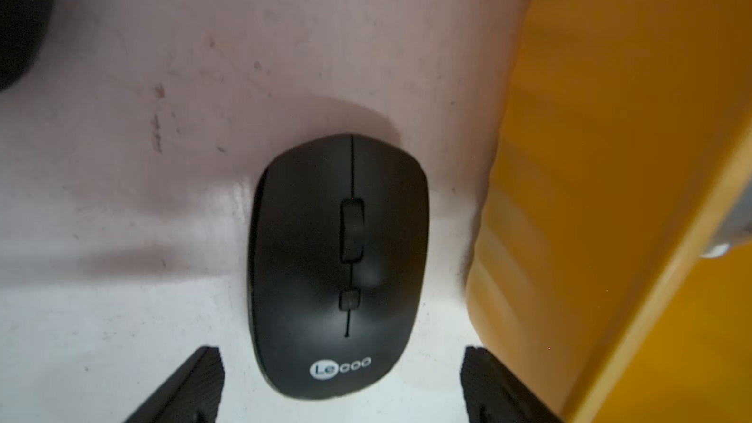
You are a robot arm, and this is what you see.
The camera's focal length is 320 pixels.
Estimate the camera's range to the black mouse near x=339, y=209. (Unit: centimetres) around 8.8 cm
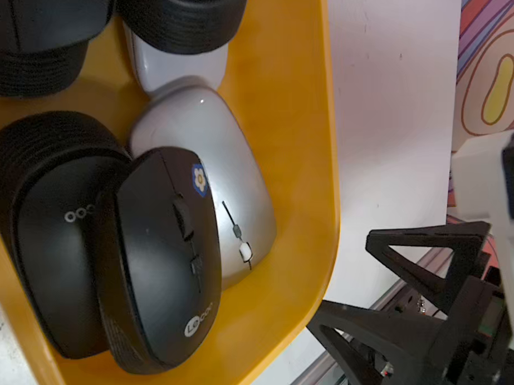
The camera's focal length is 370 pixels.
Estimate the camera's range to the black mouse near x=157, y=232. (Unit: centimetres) around 13.3 cm
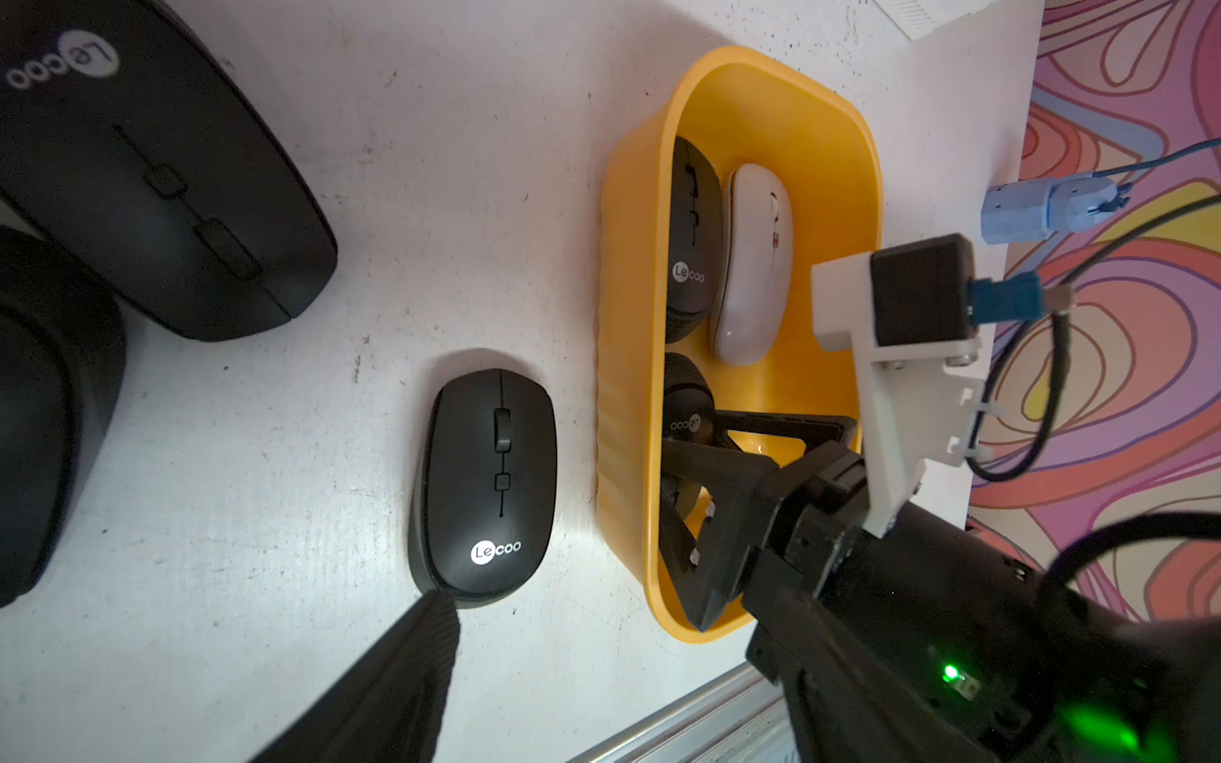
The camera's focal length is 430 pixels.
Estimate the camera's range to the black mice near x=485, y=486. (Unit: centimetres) around 17.0 cm
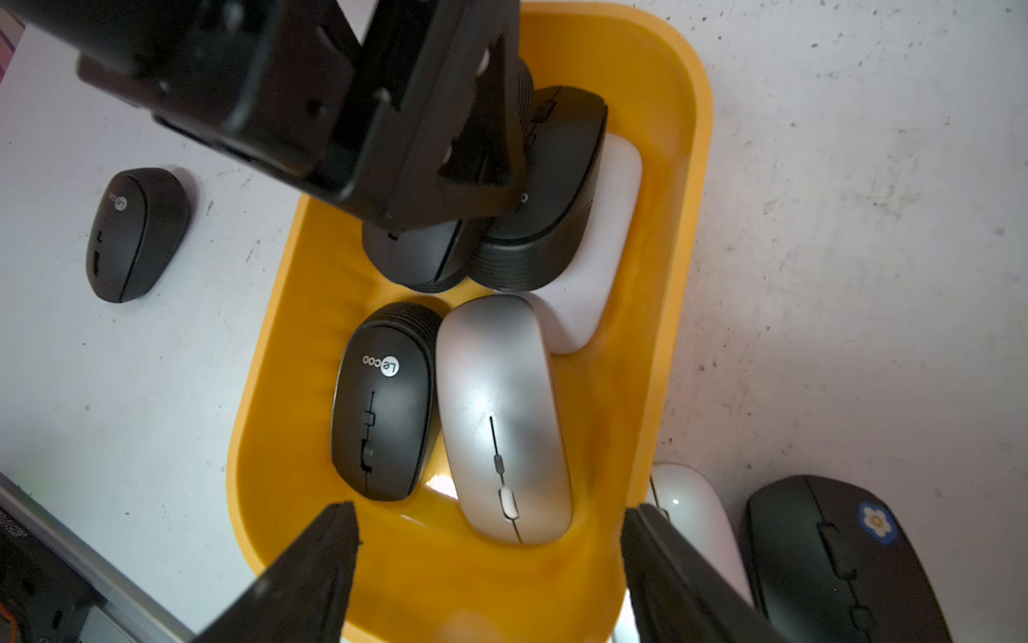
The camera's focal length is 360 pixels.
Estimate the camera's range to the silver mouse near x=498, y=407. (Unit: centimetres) around 16.2 cm
